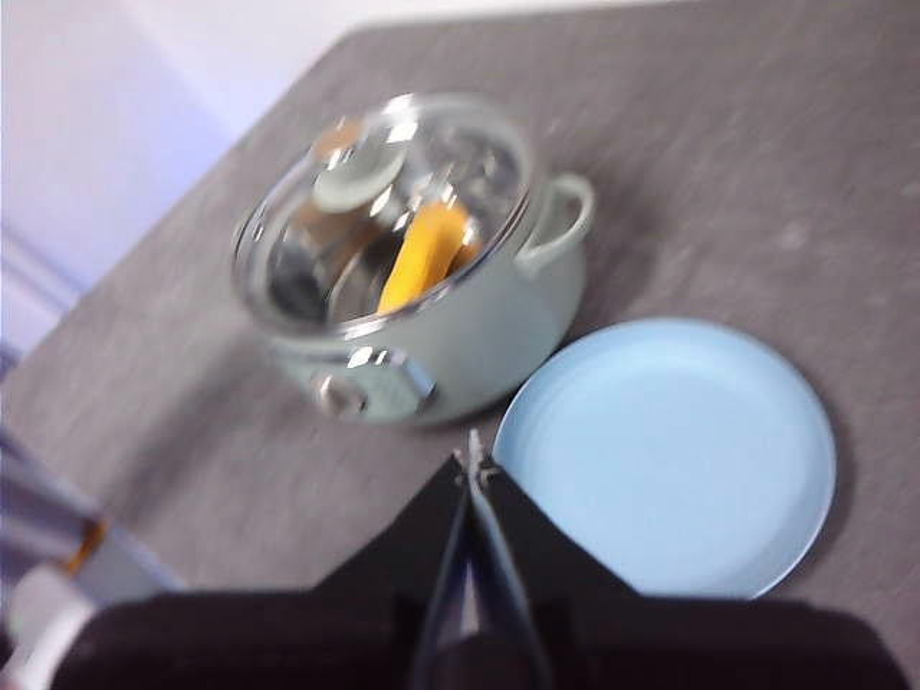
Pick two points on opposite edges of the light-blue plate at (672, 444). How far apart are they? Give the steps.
Real span: about 19.4 cm
Edges: (560, 353), (804, 551)
Span in the image = sqrt((804 - 560)^2 + (551 - 353)^2) = 314 px
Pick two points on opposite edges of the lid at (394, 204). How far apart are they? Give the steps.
Real span: about 22.5 cm
Edges: (272, 327), (493, 106)
Span in the image = sqrt((493 - 272)^2 + (327 - 106)^2) = 313 px
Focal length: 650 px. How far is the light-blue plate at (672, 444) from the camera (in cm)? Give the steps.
Distance from the camera = focal length * real span / span in the image = 650 * 19.4 / 314 = 40.2 cm
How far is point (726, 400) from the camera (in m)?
0.415
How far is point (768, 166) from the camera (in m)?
0.527
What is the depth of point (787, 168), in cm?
51.8
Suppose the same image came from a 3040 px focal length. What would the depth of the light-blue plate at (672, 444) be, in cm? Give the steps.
Distance from the camera = focal length * real span / span in the image = 3040 * 19.4 / 314 = 187.8 cm
